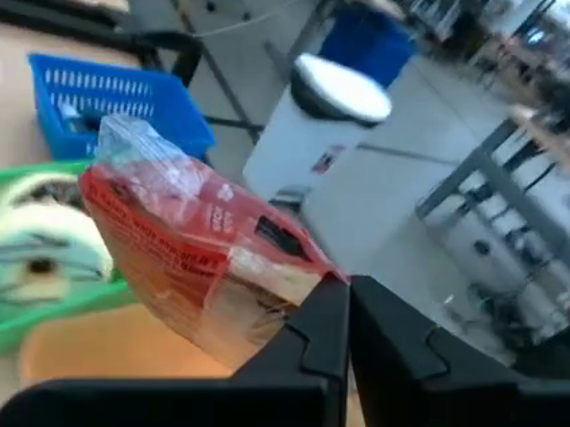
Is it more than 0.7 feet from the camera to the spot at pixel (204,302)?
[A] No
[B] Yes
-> A
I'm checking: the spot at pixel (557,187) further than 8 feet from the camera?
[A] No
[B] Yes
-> B
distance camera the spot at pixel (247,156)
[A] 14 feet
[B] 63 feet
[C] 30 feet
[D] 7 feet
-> D
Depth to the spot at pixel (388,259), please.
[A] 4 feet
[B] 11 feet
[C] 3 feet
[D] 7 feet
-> D
